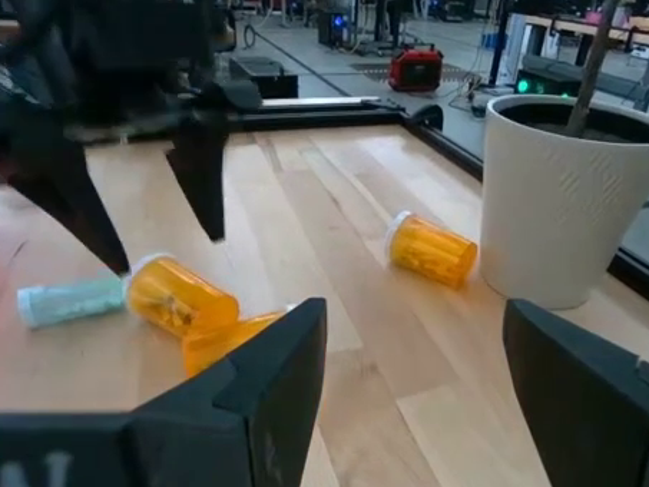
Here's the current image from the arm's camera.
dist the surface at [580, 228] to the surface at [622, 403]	0.282 m.
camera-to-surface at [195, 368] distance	0.268 m.
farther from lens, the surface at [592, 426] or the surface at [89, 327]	The surface at [89, 327].
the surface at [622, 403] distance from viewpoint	0.058 m.
